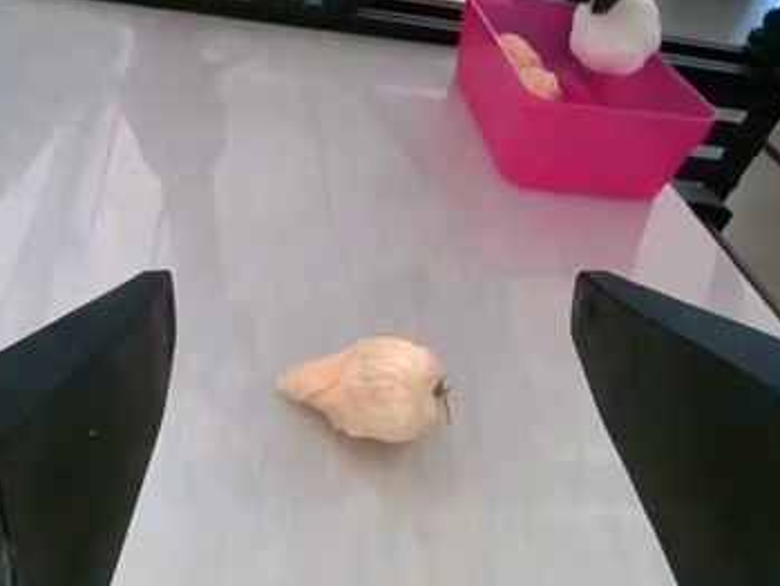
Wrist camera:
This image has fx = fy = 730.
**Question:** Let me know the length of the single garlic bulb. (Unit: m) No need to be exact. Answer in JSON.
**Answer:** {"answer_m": 0.07}

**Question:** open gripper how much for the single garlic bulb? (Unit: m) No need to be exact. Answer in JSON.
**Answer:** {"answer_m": 0.04}

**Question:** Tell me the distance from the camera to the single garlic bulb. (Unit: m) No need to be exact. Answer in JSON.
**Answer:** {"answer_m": 0.28}

